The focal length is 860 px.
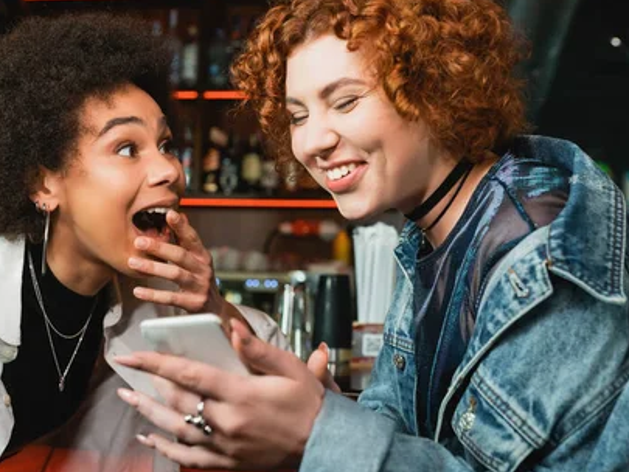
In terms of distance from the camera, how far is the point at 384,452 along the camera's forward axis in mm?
907

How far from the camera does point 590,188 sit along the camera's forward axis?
104cm

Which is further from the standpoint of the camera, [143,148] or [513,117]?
[143,148]

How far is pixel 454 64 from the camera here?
1.25 m

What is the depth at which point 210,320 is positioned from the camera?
0.81m

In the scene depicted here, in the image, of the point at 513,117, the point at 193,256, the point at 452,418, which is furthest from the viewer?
the point at 193,256

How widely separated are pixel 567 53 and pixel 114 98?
10.4 ft

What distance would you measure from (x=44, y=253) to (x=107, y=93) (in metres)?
0.35

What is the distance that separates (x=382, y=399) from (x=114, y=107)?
0.80m

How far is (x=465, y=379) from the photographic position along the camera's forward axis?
3.46 ft

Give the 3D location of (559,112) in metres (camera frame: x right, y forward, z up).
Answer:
(1.23, 4.31, 0.62)

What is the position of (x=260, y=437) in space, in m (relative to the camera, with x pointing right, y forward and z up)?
(-0.06, 0.88, -0.21)

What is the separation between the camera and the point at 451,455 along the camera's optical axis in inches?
37.8

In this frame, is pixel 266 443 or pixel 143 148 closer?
pixel 266 443

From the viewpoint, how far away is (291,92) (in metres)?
1.24

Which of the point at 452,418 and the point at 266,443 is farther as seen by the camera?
the point at 452,418

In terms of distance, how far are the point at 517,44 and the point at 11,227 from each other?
107 cm

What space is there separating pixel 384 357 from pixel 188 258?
0.40 m

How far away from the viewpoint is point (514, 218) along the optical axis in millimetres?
1066

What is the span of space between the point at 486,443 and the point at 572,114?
3.59 meters

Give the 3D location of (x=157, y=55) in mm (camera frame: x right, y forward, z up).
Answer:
(-353, 1917, 407)

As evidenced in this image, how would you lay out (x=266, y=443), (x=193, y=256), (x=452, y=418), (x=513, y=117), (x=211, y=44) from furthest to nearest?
(x=211, y=44), (x=193, y=256), (x=513, y=117), (x=452, y=418), (x=266, y=443)

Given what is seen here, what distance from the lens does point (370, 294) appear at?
8.43ft
